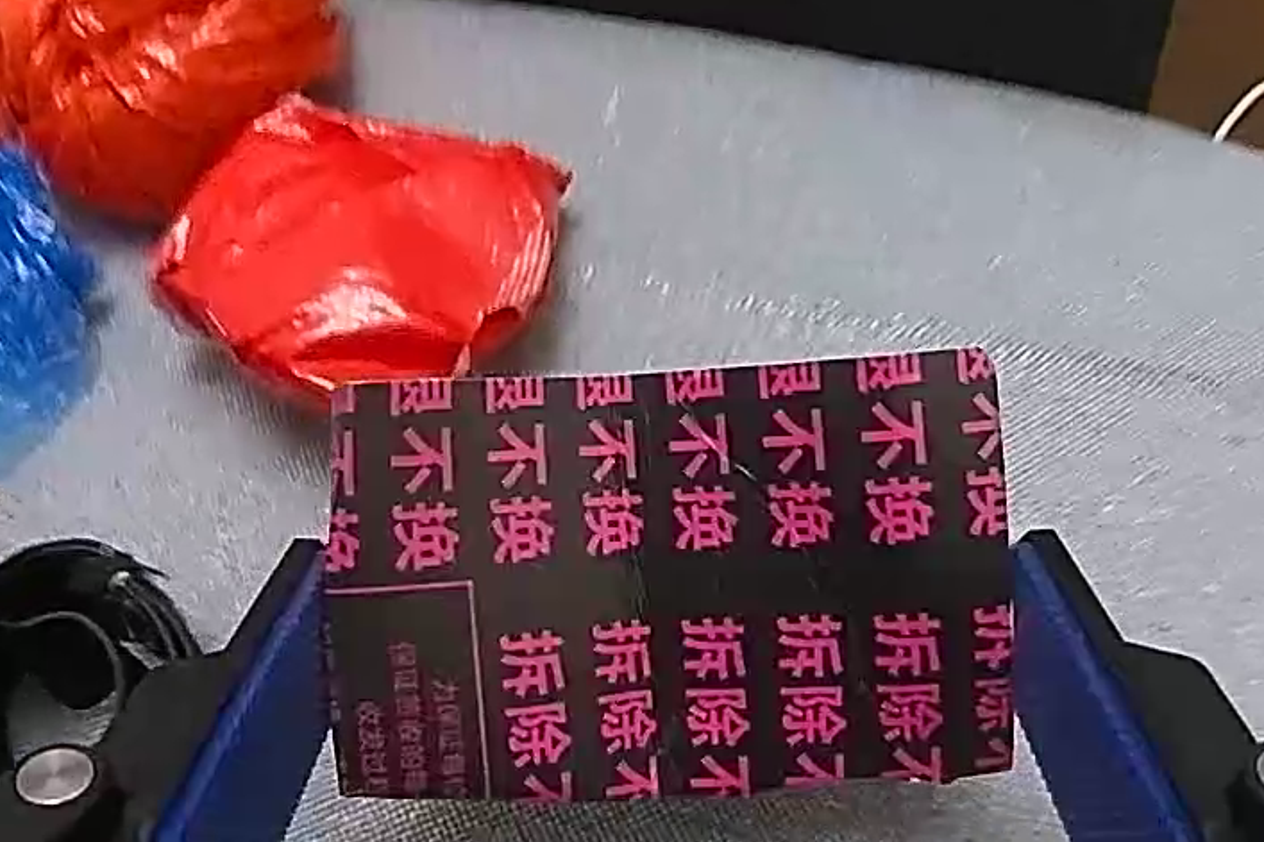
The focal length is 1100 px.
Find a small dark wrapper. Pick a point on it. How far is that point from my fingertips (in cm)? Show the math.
Where the fingertips would meet: pixel (680, 588), depth ≈ 12.9 cm
Small dark wrapper: pixel (648, 583), depth ≈ 11.4 cm
Ahead = object depth - fingertip depth = 11.4 - 12.9 = -1.5 cm
Right of the fingertips ≈ -0.4 cm
Down from the fingertips ≈ -0.5 cm
Distance = sqrt(ahead^2 + right^2 + down^2) = sqrt((-1.5)^2 + (-0.4)^2 + (-0.5)^2) = 1.6 cm
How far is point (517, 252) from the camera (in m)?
0.192
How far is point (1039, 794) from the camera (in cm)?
14.0
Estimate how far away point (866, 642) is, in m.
0.110
